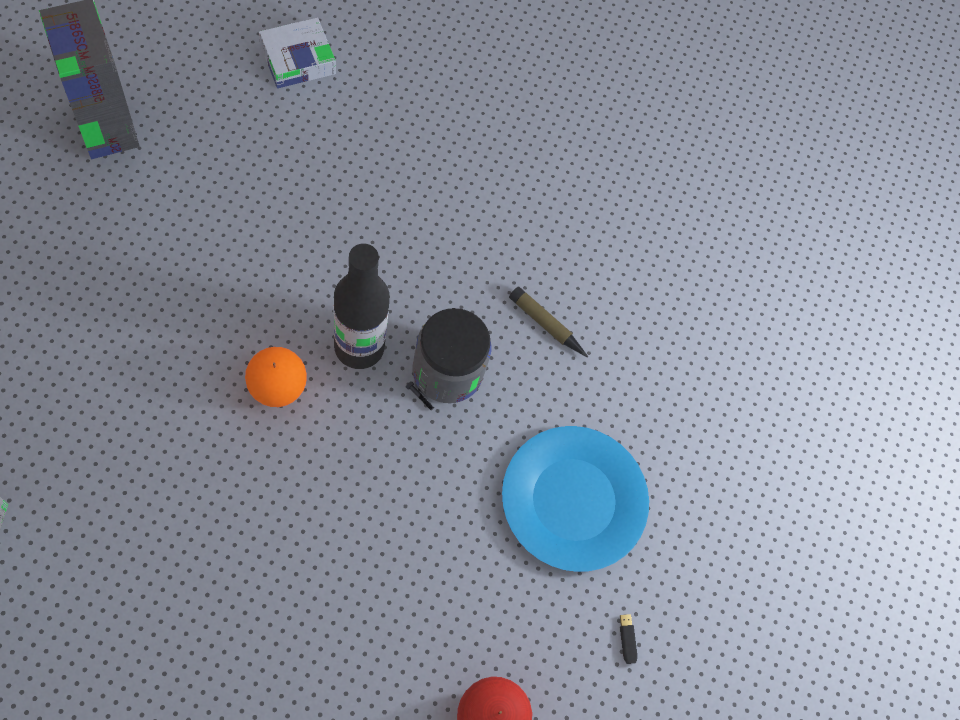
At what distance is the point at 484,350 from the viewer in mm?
1219

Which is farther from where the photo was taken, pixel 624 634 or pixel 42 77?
pixel 42 77

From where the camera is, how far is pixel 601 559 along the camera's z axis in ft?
4.047

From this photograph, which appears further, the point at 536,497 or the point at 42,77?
the point at 42,77

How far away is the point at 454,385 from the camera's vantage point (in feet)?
4.049

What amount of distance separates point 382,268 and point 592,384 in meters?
0.293

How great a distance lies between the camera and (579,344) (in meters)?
1.331

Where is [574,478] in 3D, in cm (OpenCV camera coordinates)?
(11.0, 13.7, 127.5)

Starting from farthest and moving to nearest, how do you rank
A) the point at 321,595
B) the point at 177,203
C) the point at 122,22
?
1. the point at 122,22
2. the point at 177,203
3. the point at 321,595

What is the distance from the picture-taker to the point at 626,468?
1.278 meters

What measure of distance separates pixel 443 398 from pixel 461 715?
1.163 ft

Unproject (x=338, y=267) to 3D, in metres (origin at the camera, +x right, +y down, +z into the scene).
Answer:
(-0.173, -0.113, 1.344)

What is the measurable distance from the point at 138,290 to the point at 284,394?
0.772ft

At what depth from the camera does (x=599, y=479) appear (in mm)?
1278

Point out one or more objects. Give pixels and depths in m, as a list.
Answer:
- marker (545,320): 1.331 m
- bottle (361,310): 1.158 m

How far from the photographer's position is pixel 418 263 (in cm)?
135.9

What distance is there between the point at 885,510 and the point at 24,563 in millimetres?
979

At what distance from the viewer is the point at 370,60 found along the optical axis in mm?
1463
